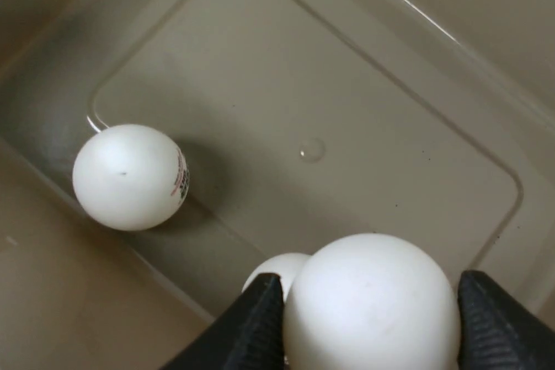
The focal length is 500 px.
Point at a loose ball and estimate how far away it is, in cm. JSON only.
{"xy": [129, 177], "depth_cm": 17.8}
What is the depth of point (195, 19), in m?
0.220
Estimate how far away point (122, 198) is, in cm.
17.9
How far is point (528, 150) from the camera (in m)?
0.230
